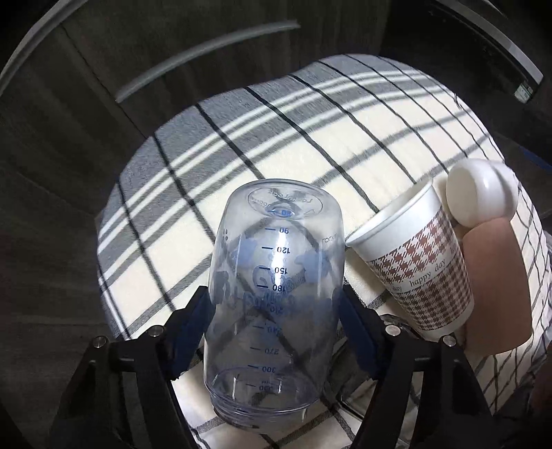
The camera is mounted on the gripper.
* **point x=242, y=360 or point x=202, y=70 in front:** Point x=242, y=360.
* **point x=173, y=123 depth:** 209 millimeters.
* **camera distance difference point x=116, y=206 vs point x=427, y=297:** 87 millimeters.
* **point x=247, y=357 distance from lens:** 80 millimeters.
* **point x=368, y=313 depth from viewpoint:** 83 millimeters.
